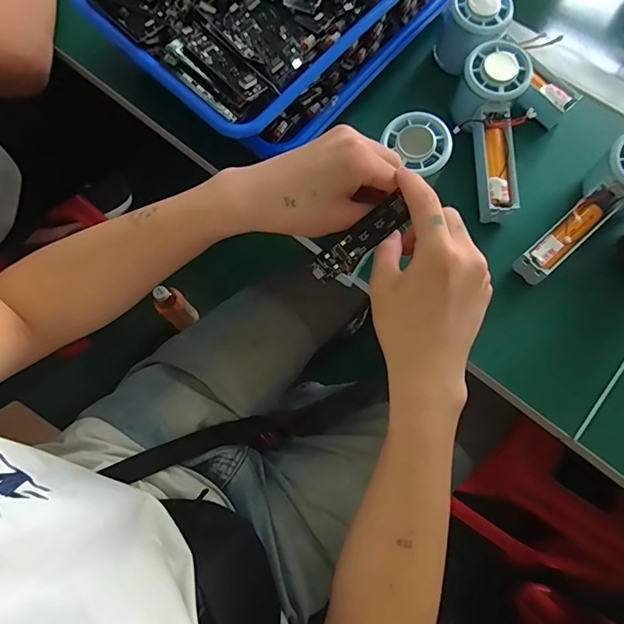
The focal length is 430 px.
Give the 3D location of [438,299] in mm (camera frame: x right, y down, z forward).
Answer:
(81, -8, 274)

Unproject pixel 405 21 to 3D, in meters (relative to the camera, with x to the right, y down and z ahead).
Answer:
(0.092, -0.288, 0.426)

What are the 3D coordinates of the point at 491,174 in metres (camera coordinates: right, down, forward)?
(0.157, -0.120, 0.375)

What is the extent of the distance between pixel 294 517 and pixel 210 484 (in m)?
0.103

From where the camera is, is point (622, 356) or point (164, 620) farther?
point (622, 356)

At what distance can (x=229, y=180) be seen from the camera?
32.2 centimetres

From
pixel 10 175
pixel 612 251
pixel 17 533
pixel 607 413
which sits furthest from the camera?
pixel 10 175

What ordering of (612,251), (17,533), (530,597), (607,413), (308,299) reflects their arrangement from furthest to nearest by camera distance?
(530,597) → (308,299) → (612,251) → (607,413) → (17,533)

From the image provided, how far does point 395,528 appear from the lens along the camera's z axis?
0.305 meters

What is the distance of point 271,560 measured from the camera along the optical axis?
0.458m

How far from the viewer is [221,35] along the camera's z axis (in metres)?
0.369

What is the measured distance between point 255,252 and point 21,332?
0.807 meters

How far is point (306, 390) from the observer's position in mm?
820

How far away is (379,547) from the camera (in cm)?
31.6

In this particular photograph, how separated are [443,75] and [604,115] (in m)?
0.162

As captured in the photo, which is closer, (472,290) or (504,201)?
(472,290)

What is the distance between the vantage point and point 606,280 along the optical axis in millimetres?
388

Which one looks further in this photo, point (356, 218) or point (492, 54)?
point (492, 54)

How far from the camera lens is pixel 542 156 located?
0.417 meters

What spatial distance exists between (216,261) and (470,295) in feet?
2.998

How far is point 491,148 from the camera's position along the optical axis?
1.250 feet

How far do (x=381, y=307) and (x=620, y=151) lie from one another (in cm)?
23.9

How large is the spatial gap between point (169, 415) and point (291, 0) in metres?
0.424
